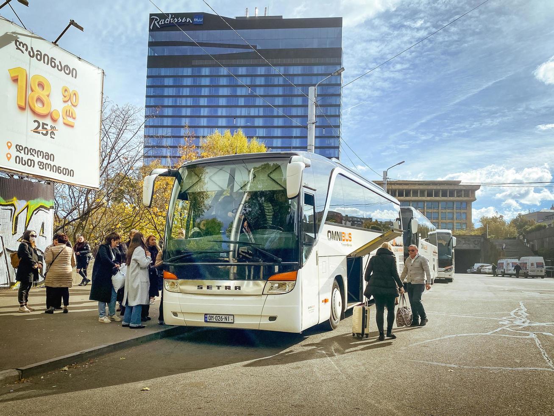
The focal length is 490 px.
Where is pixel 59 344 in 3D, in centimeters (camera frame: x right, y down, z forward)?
(-338, 211, 764)

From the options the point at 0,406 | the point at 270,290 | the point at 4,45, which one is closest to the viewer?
the point at 0,406

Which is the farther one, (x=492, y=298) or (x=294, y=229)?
(x=492, y=298)

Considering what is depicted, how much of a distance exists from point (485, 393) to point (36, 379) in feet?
17.2

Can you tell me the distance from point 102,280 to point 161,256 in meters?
1.27

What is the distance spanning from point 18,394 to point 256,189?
4.52m

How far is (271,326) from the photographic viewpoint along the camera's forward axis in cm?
781

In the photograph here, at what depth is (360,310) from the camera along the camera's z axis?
8.84m

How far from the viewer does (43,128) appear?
1439 cm

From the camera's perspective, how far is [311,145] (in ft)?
57.4

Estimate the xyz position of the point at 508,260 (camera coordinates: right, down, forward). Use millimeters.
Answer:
(28153, 6431, 59812)

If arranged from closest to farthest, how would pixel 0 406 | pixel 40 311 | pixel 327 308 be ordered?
pixel 0 406, pixel 327 308, pixel 40 311

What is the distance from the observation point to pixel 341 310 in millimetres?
10430

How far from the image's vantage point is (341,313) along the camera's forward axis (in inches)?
415

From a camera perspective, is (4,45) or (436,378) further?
(4,45)

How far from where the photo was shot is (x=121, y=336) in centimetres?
844

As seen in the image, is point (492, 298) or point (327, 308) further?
point (492, 298)

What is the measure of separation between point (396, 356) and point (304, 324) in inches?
59.9

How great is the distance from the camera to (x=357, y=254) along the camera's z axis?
11258mm

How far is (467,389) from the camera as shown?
217 inches

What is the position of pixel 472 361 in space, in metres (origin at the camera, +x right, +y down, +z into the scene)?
(2.79, 2.19, 7.00)

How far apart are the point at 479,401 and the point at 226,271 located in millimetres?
4221

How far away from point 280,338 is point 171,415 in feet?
15.2
